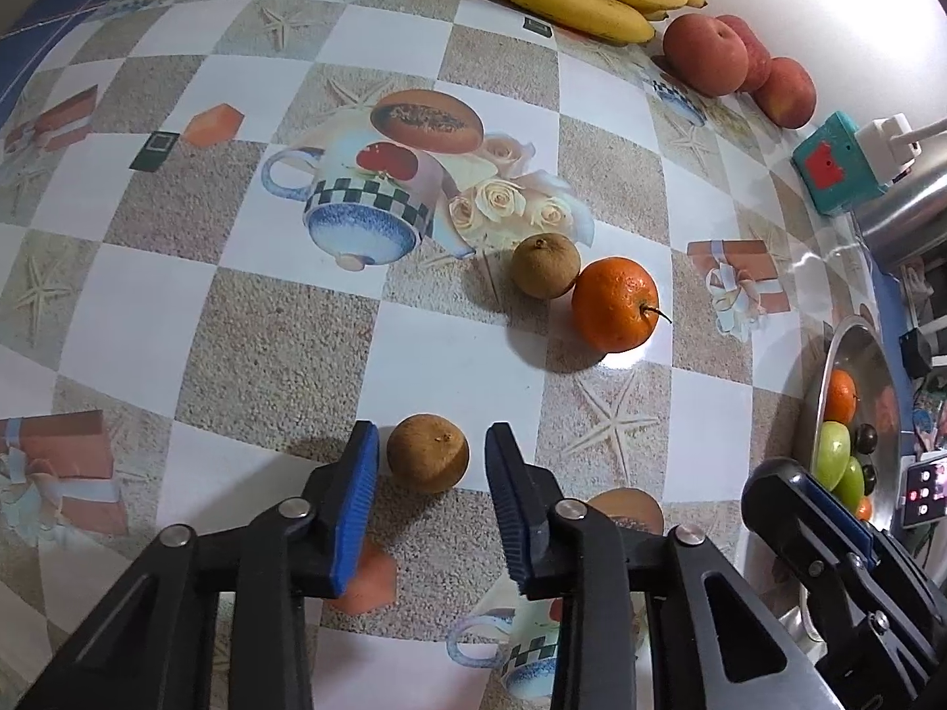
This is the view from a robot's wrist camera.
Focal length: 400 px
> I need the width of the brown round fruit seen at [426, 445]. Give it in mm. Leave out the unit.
25
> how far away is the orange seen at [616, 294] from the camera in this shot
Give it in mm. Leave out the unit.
131
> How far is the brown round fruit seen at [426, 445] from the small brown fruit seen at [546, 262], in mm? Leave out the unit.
77
